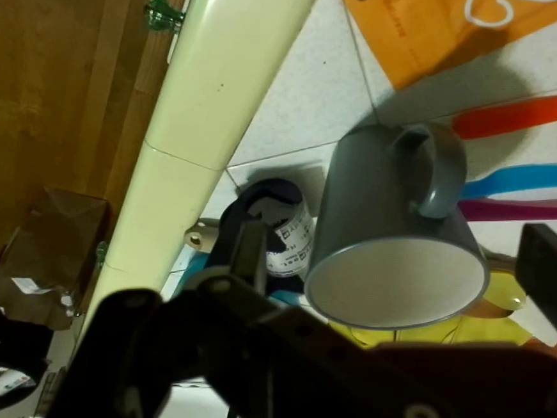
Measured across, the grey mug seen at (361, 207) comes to 7.9 cm.
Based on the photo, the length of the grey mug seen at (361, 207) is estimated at 12.3 cm.
